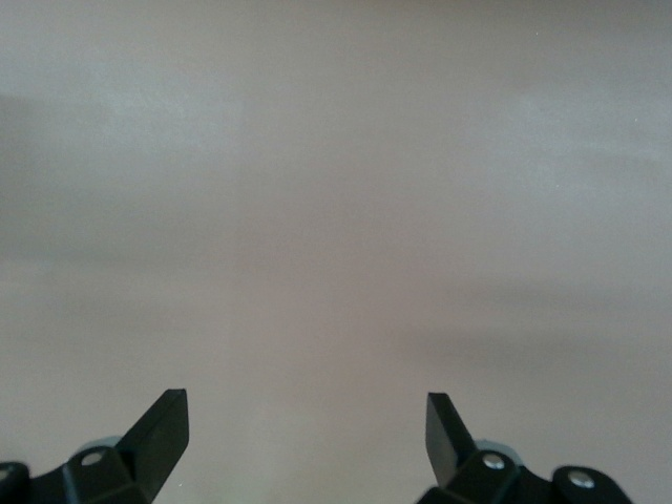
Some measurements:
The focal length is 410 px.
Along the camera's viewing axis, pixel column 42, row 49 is 52 centimetres out.
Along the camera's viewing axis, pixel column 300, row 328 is 58 centimetres out.
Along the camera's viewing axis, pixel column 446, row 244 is 55 centimetres out.
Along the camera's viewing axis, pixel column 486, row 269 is 56 centimetres out.
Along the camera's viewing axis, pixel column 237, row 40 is 51 centimetres out.
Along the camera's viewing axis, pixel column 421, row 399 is 59 centimetres out.
